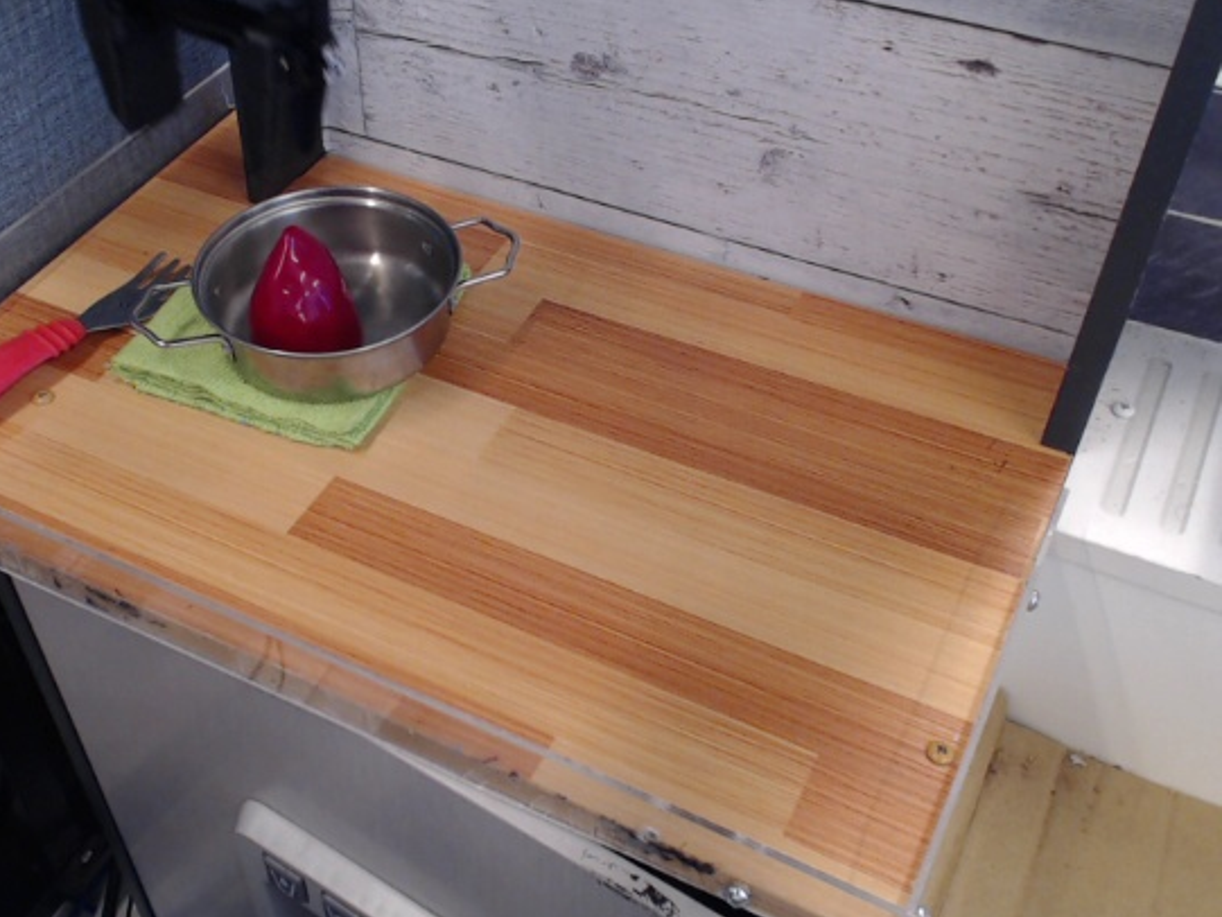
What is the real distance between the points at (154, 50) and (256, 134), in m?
0.060
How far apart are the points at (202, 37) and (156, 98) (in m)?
0.045
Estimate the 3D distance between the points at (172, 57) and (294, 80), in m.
0.071
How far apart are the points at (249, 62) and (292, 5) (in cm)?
2.1
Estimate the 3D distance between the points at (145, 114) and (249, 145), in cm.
5.6
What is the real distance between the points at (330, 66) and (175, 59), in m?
0.081
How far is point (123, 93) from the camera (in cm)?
44.4
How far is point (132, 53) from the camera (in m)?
0.441
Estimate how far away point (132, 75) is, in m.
0.444
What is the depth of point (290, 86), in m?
0.409
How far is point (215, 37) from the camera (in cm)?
41.7
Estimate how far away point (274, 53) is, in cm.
39.7
